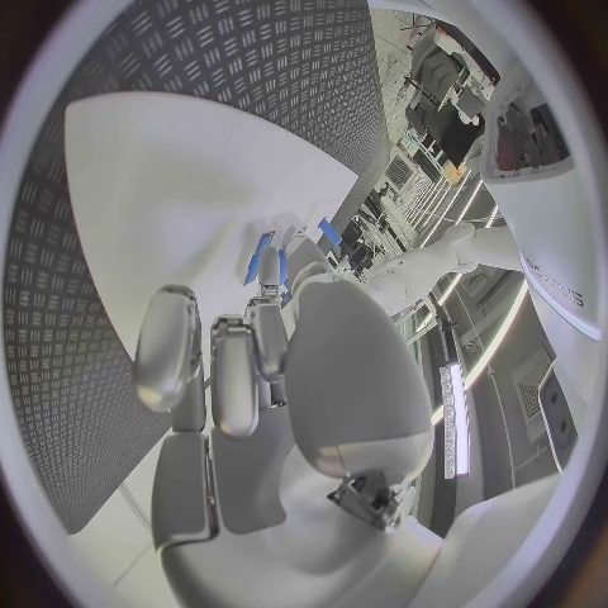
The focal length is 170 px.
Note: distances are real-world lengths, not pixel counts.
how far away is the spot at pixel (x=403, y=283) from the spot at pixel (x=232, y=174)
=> I get 41.5 cm.
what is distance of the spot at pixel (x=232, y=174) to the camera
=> About 8.2 cm from the camera.
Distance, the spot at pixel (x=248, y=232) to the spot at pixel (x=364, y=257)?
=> Around 200.2 cm.
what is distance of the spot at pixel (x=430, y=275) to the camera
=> It's 36.7 cm away.
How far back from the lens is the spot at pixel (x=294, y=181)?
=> Around 13.8 cm.
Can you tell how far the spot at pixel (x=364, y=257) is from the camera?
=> Its depth is about 191.8 cm.
